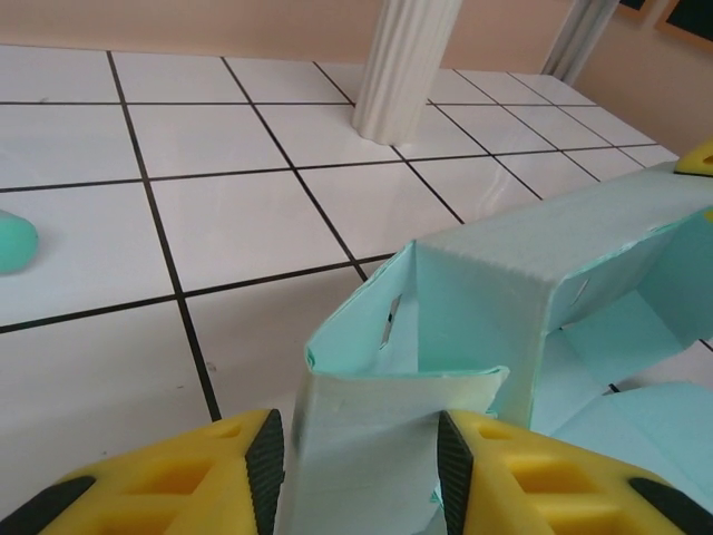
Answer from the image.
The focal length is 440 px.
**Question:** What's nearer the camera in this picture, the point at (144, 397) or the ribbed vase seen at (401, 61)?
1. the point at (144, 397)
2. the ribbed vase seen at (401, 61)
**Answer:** 1. the point at (144, 397)

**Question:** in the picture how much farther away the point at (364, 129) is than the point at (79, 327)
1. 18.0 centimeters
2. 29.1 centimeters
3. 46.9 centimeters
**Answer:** 1. 18.0 centimeters

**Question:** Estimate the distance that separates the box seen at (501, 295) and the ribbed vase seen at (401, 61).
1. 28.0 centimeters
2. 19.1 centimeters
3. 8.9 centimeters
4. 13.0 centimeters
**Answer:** 1. 28.0 centimeters

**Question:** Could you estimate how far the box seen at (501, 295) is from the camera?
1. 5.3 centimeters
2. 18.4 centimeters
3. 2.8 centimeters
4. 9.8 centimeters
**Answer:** 4. 9.8 centimeters

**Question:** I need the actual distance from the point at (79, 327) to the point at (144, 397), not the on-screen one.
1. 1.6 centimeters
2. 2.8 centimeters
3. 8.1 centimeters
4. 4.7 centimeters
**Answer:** 4. 4.7 centimeters

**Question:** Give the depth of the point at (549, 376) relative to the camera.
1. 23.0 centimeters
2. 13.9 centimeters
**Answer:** 1. 23.0 centimeters

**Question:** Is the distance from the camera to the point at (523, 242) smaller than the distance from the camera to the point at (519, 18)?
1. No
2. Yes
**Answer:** 2. Yes

